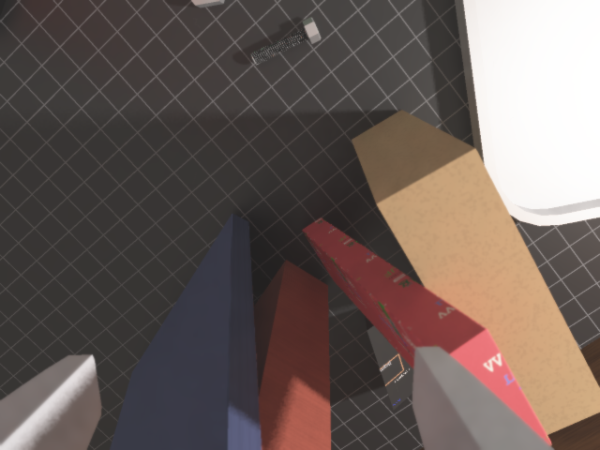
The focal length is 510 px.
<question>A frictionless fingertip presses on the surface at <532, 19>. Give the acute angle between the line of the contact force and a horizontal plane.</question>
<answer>about 90°</answer>
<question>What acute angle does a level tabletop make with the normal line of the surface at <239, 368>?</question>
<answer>about 0°</answer>
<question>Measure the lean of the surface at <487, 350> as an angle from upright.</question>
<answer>about 75°</answer>
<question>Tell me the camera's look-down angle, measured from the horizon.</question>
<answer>about 73°</answer>
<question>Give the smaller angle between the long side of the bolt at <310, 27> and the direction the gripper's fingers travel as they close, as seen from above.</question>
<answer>about 24°</answer>
